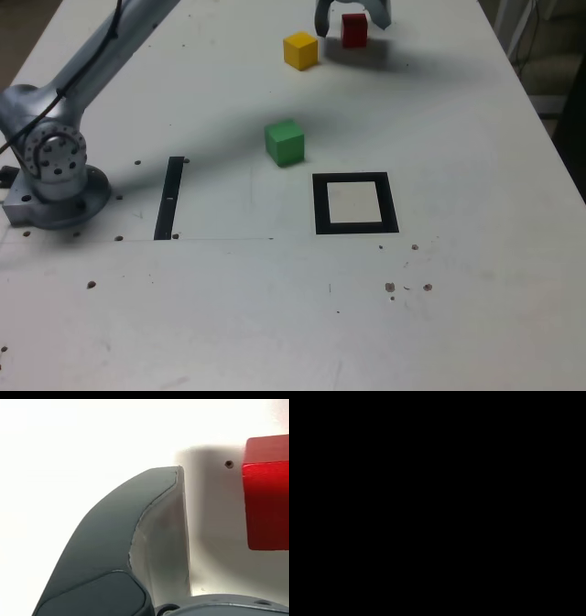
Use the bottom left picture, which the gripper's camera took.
Query: Can you measure the spot at [41, 590] to the spot at [42, 432], in inches?
Result: Around 5 inches
Query: What's the range from the camera to the spot at [19, 564], in inches?
Result: Around 10 inches
Query: So which is further, the spot at [9, 588] or the spot at [42, 432]?
Result: The spot at [9, 588]
Query: Does the spot at [199, 585] lie farther from the camera than the spot at [33, 559]?
Result: No
Query: what's the real distance the spot at [199, 585] to the spot at [29, 546]
Use inches.
Result: Around 5 inches
Query: how far away is the spot at [9, 588] from the spot at [33, 559]
Use inches.
Result: Around 2 inches
Query: Depth of the spot at [41, 590] from the viewer, in inches?
Result: Around 10 inches
Query: Where along the depth axis is the spot at [29, 546], counting from the camera, in inches?
Result: Around 9 inches
